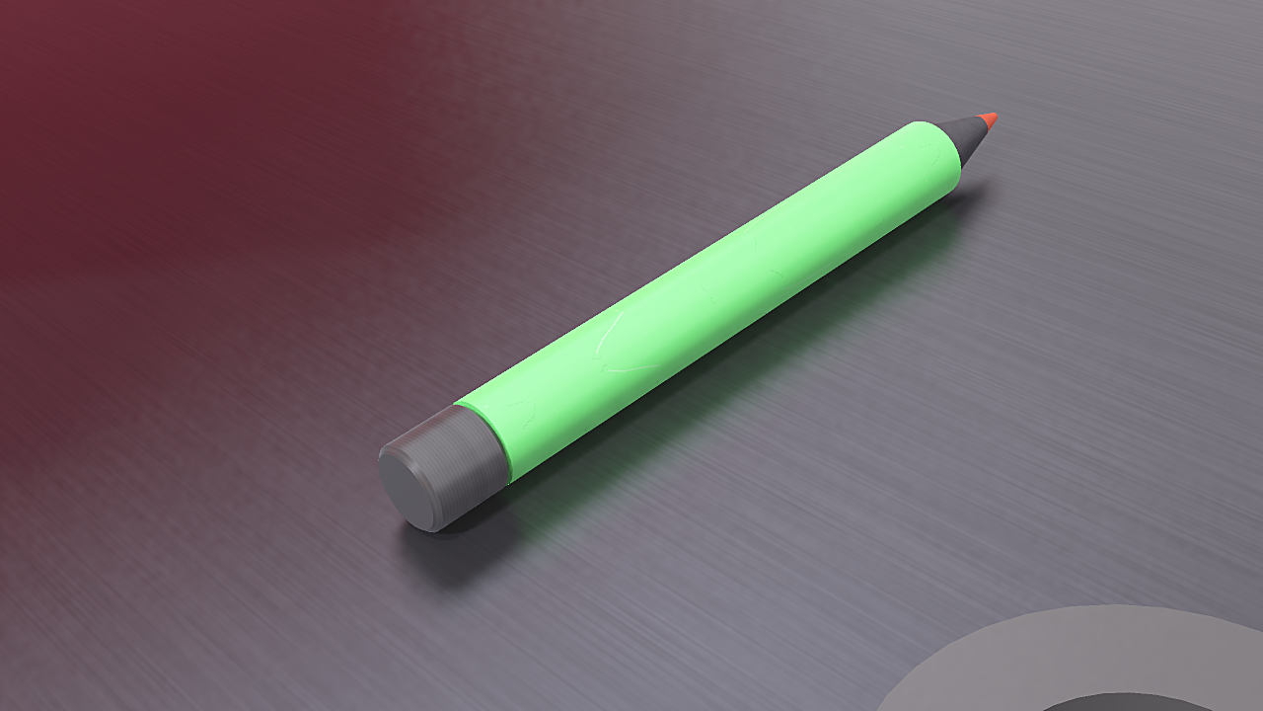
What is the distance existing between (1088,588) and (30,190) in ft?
0.826

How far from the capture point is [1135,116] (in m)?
0.325

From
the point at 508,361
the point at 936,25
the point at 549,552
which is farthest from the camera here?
the point at 936,25

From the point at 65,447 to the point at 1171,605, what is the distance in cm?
17.9

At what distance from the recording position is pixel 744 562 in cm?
22.9

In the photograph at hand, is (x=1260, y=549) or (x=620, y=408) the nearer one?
(x=1260, y=549)

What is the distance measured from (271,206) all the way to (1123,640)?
21.4 centimetres

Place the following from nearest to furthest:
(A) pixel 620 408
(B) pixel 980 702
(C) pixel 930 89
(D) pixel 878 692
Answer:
(B) pixel 980 702
(D) pixel 878 692
(A) pixel 620 408
(C) pixel 930 89

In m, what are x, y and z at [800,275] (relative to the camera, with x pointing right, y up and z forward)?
(0.029, 0.014, 0.277)

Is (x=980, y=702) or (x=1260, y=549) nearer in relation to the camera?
(x=980, y=702)

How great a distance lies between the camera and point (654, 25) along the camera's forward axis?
1.293ft

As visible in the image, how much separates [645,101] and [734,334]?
0.102 meters

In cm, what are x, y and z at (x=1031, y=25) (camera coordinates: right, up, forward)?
(9.1, 7.5, 36.7)

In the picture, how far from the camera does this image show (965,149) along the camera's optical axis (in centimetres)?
30.4

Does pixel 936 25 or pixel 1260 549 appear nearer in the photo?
pixel 1260 549

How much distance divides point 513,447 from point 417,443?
0.015 meters

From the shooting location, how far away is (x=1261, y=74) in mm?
333

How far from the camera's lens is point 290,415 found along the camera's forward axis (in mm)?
274

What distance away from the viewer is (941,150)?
0.974 ft

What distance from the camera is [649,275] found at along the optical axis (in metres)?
0.297

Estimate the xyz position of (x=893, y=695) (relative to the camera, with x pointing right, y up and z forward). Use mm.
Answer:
(29, -38, 179)

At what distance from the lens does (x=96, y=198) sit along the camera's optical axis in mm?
352

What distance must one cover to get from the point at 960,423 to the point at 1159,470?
0.030 m
